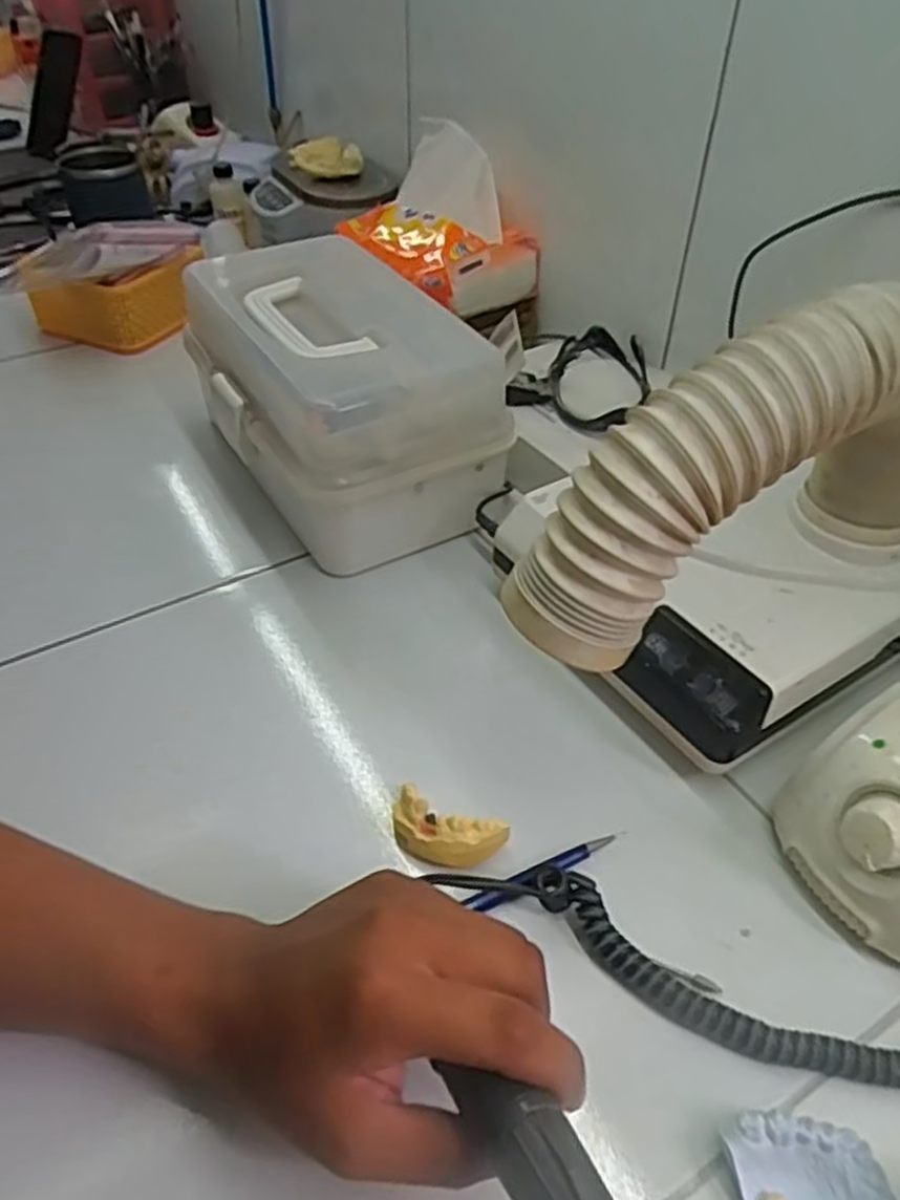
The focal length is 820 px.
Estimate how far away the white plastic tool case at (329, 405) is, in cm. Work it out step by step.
Edges: (338, 235), (338, 577)
True size ≈ 24.7 cm
Apparent size = 577 - 235 = 342 px
Distance = focal length × true size / apparent size = 820 × 24.7 / 342 = 59.2 cm
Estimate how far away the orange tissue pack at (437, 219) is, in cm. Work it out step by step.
Edges: (402, 183), (537, 291)
True size ≈ 15.3 cm
Apparent size = √((537 - 402)² + (291 - 183)²) = 173 px
Distance = focal length × true size / apparent size = 820 × 15.3 / 173 = 72.5 cm
